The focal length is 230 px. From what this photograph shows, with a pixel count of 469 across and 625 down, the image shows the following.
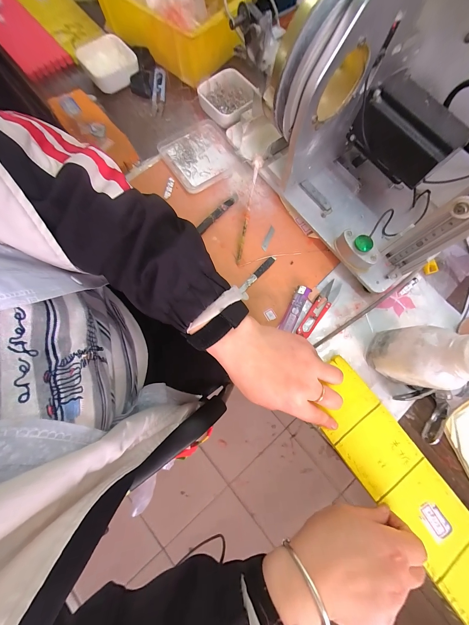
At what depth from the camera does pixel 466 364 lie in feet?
0.641

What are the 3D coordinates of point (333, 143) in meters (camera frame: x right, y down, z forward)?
(0.134, -0.230, 0.310)

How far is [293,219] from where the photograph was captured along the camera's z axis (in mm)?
357

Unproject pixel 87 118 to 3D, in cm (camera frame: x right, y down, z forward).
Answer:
(-24.5, -32.5, 38.1)

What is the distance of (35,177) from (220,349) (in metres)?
0.215

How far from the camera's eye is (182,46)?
361mm

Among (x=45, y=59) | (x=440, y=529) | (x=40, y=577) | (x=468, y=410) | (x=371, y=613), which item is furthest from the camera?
(x=45, y=59)

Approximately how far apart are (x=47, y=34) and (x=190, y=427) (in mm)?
752

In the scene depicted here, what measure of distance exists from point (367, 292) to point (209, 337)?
248mm

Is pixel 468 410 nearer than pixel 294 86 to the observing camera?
No

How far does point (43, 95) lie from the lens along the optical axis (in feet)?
1.278

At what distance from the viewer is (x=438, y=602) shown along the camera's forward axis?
0.759 m

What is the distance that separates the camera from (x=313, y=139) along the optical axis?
26.9cm

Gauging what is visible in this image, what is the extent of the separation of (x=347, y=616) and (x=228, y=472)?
773 mm

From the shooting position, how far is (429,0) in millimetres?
219

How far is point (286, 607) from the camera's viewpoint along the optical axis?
19.0cm

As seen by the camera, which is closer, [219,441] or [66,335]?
[66,335]

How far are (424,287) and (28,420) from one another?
47.8 cm

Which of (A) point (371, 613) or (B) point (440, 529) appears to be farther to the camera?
(B) point (440, 529)

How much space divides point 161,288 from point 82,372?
0.358 feet

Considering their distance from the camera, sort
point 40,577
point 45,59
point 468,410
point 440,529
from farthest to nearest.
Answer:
point 45,59 > point 468,410 > point 440,529 > point 40,577

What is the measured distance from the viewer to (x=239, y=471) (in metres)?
0.878

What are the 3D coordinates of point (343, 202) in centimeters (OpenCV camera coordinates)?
(16.7, -16.9, 35.1)
